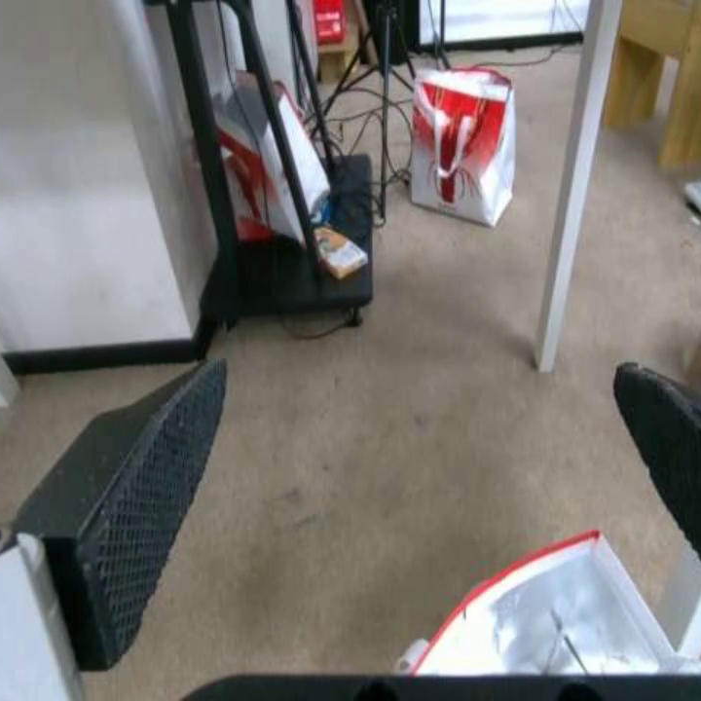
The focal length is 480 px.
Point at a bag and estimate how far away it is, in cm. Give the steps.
Pixel: (462, 164)
Endpoints: (413, 147), (514, 147)
Apparent size = 514 - 413 = 101 px
True size ≈ 30.6 cm
Distance from the camera = focal length * true size / apparent size = 480 * 30.6 / 101 = 145.4 cm
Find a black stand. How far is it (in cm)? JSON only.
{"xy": [275, 276], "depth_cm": 119.1}
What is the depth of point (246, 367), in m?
1.10
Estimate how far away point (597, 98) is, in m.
0.76
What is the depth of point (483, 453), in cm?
91.4
